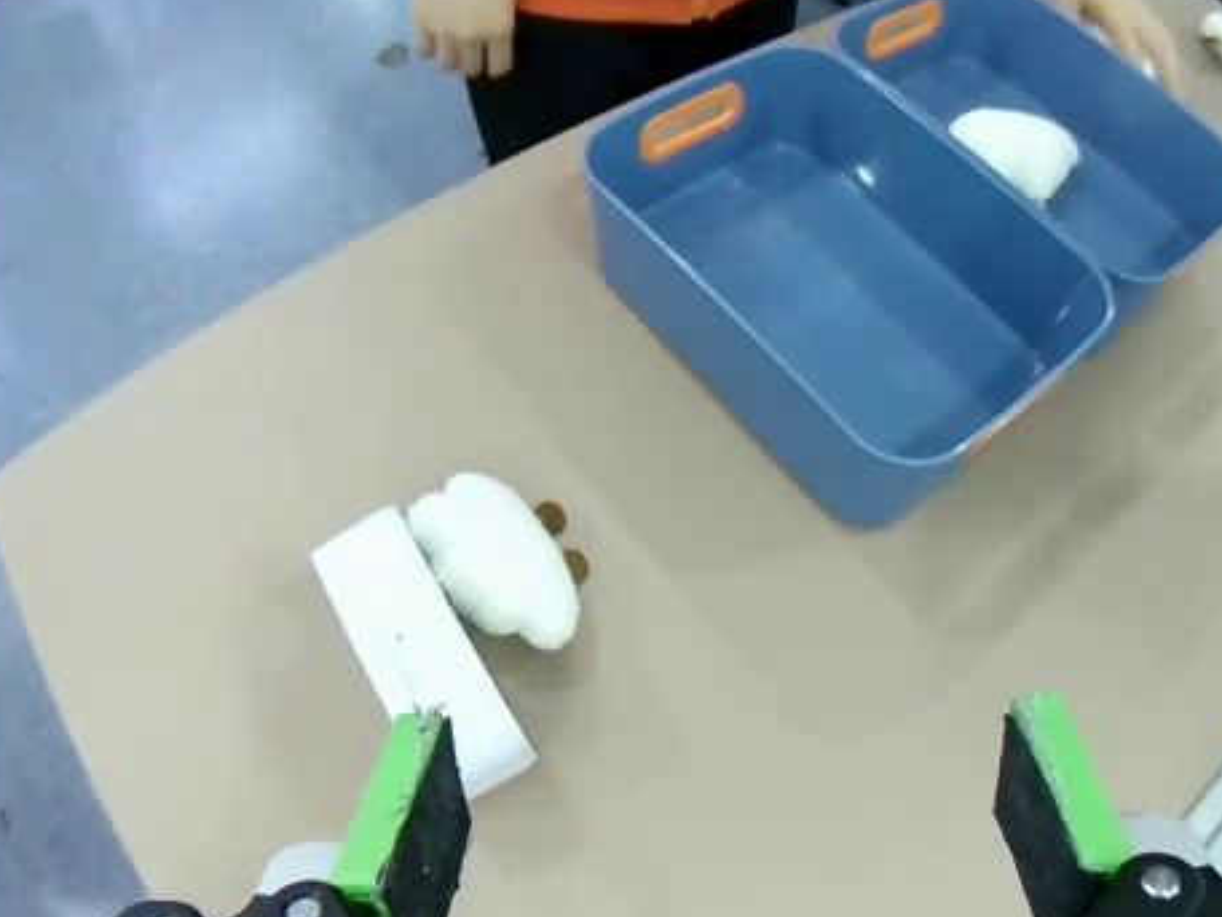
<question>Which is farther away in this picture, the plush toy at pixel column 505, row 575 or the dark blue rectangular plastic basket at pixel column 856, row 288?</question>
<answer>the dark blue rectangular plastic basket</answer>
